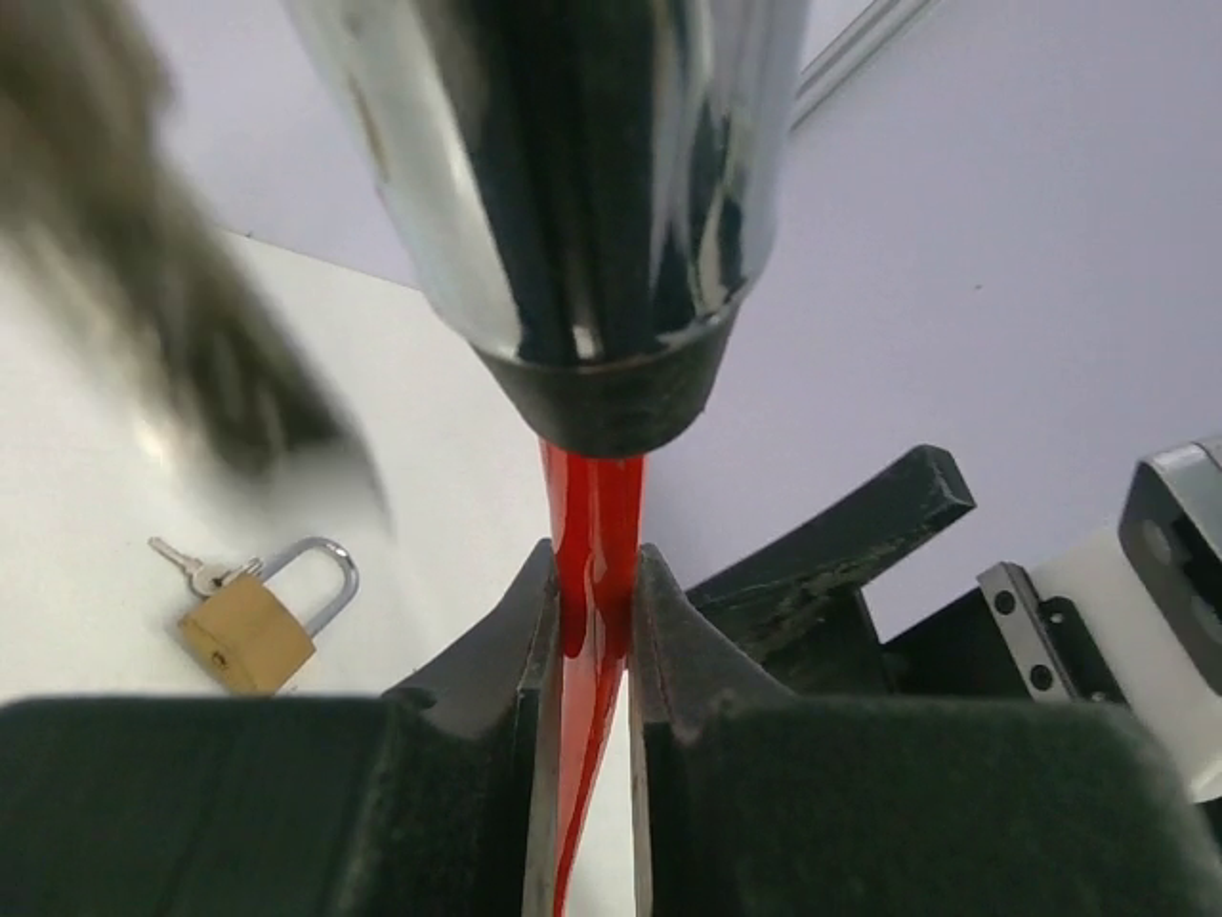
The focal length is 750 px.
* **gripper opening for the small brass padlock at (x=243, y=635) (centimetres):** 5.2
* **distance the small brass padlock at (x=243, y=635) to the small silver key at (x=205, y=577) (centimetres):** 4.3
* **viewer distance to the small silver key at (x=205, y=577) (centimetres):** 38.0
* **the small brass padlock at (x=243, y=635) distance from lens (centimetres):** 36.0
